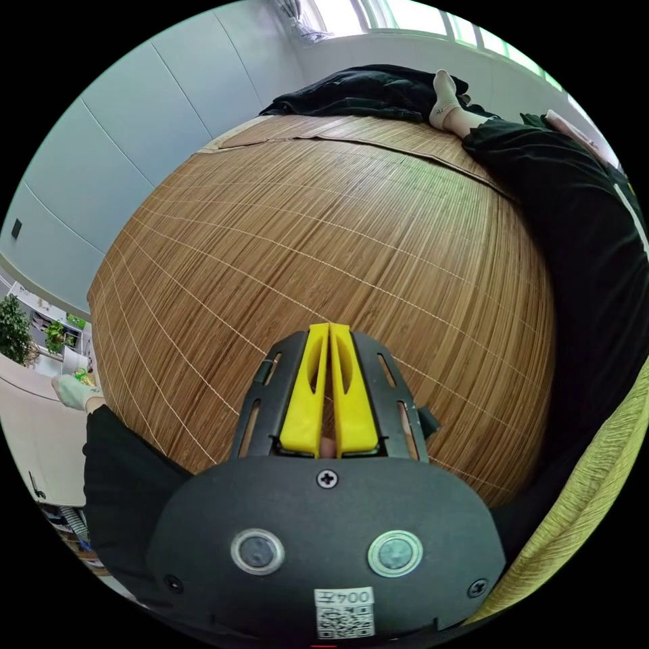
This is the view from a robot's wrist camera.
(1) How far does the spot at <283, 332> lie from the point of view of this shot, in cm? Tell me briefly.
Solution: The camera sees the spot at <283, 332> at a depth of 31.5 centimetres.
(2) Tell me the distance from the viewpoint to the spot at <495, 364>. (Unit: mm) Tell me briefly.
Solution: From where the picture was taken, the spot at <495, 364> is about 249 millimetres away.
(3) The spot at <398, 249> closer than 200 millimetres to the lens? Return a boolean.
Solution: false
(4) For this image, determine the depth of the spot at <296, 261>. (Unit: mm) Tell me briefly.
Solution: Measured from the camera, the spot at <296, 261> is 349 millimetres away.
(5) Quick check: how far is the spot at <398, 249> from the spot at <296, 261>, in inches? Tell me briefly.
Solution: The distance separating the spot at <398, 249> and the spot at <296, 261> is roughly 7.7 inches.
